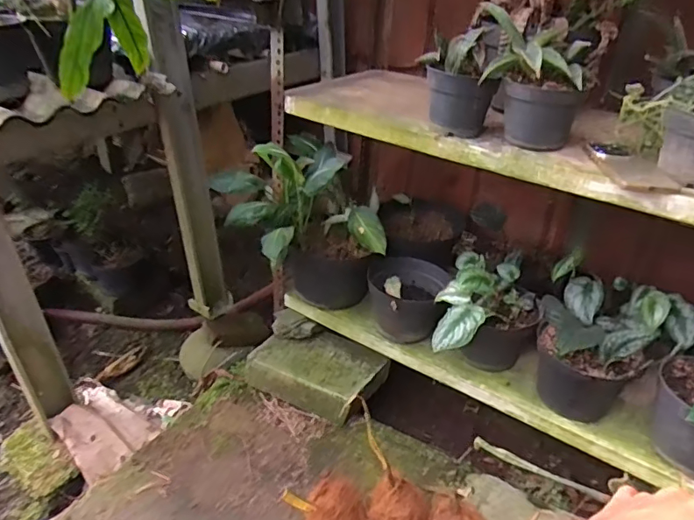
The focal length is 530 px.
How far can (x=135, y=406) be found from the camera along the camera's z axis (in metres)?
1.154

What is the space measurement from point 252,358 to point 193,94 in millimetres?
592

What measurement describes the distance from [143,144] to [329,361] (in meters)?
1.840

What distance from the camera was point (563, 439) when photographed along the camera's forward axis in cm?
92.3

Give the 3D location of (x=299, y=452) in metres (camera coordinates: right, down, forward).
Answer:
(-0.094, 0.380, 1.042)

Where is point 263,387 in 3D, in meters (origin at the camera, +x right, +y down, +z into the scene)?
(-0.186, 0.283, 1.169)

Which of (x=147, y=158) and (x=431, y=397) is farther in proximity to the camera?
(x=147, y=158)

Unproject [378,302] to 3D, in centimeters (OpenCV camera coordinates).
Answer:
(6.9, 9.2, 113.9)

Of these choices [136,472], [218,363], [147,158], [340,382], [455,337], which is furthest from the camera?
[147,158]

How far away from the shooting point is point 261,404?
1141 millimetres

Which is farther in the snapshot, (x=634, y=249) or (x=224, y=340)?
(x=224, y=340)

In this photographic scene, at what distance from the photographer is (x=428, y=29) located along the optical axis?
134.3 cm

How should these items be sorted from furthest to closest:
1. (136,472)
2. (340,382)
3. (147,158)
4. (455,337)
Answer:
(147,158), (340,382), (136,472), (455,337)

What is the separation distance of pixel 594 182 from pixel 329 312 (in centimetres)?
62.6

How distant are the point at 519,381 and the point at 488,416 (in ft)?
0.827

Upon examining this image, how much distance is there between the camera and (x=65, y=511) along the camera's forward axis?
930mm

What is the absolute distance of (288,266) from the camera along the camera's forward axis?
1.203 meters

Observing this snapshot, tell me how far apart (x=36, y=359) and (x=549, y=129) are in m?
0.982

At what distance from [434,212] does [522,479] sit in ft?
2.186

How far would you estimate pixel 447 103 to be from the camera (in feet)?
2.787

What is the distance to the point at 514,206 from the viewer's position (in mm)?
1406

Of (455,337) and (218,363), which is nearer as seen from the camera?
(455,337)

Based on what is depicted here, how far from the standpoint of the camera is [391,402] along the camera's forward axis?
4.270 ft
